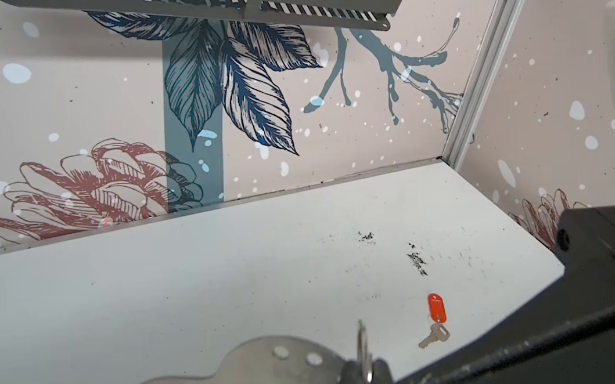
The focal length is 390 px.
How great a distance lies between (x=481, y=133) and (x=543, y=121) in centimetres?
15.8

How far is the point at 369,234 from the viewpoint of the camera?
2.213 feet

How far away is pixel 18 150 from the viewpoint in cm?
53.4

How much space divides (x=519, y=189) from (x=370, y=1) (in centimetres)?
58.1

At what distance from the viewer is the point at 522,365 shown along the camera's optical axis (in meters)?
0.093

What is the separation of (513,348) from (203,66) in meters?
0.562

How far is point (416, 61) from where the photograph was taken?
2.471 feet

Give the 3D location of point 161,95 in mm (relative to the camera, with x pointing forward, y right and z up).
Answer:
(576, -201, 130)

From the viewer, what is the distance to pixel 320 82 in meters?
0.684

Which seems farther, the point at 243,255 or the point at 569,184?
the point at 569,184

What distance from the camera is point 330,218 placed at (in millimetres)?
692

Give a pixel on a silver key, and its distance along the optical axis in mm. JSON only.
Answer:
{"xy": [435, 334], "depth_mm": 536}

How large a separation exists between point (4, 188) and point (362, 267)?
0.478 metres

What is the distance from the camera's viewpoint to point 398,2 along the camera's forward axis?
467 millimetres

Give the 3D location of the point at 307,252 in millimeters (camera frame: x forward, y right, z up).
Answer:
(622, 4, -84)

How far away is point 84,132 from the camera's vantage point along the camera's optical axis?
1.830 feet

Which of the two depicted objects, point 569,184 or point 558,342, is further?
point 569,184
